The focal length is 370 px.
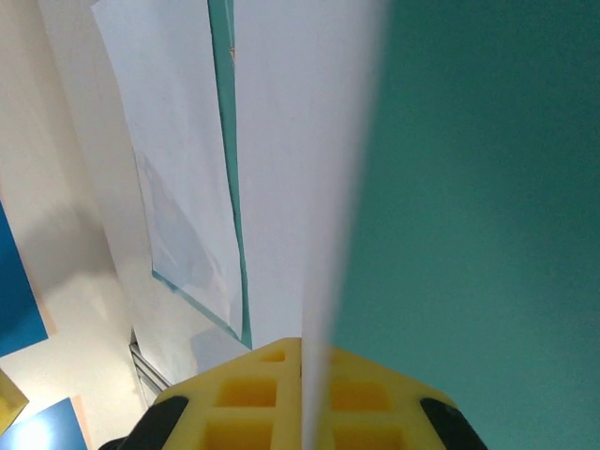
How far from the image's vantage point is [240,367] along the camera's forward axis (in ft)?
0.245

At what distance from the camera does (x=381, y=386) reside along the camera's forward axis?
0.068 m

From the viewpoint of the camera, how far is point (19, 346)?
64.1 centimetres

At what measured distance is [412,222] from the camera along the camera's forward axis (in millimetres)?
167

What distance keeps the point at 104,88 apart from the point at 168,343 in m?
0.358

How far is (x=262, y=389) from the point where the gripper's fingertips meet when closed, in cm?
2.4

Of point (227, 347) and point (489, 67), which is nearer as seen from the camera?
point (489, 67)

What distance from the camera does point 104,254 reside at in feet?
2.382

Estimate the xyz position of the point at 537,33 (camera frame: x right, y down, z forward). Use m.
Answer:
(0.075, -0.060, 0.114)

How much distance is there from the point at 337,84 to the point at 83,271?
698 mm

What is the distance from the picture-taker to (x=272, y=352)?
0.269 feet

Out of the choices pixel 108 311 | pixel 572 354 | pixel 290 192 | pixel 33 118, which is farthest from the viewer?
pixel 108 311

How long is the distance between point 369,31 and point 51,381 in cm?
80.1

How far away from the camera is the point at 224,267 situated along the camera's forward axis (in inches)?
12.77

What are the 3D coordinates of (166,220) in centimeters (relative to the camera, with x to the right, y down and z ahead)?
(-14.5, -0.5, 40.4)

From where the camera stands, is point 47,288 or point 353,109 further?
point 47,288

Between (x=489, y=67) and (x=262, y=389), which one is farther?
(x=489, y=67)

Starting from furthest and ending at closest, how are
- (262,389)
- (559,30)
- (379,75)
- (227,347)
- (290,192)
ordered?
(227,347)
(290,192)
(379,75)
(559,30)
(262,389)

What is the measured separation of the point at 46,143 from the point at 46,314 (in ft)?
1.018

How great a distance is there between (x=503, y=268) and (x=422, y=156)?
0.181 feet

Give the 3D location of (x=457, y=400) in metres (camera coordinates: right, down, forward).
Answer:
(0.076, 0.084, 0.175)

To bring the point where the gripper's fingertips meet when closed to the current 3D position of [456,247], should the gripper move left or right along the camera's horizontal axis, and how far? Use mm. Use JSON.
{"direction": "right", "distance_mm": 65}

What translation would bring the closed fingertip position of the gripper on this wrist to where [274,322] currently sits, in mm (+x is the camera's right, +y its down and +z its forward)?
(-20, 42, 192)

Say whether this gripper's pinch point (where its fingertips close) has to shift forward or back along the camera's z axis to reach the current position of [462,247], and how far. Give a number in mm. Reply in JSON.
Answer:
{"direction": "forward", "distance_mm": 59}

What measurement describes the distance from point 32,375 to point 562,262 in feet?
2.680

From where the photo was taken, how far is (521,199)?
13.1 cm

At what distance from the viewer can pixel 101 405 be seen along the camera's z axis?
0.731 metres
